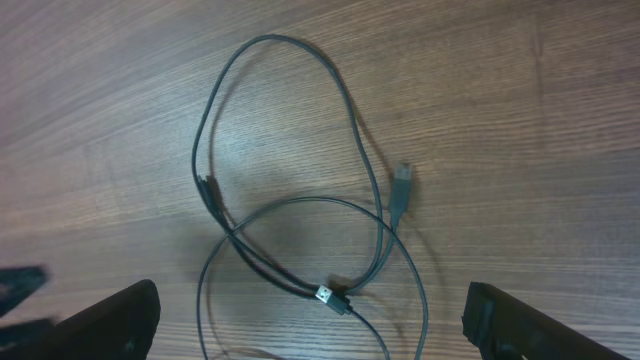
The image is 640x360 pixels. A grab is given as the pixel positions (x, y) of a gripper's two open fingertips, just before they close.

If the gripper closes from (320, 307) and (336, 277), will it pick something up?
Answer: Yes

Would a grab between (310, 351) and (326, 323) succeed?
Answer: No

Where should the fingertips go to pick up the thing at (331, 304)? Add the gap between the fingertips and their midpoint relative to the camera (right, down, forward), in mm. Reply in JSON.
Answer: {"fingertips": [[328, 312], [344, 282]], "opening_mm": 35, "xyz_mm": [17, 107, 292]}

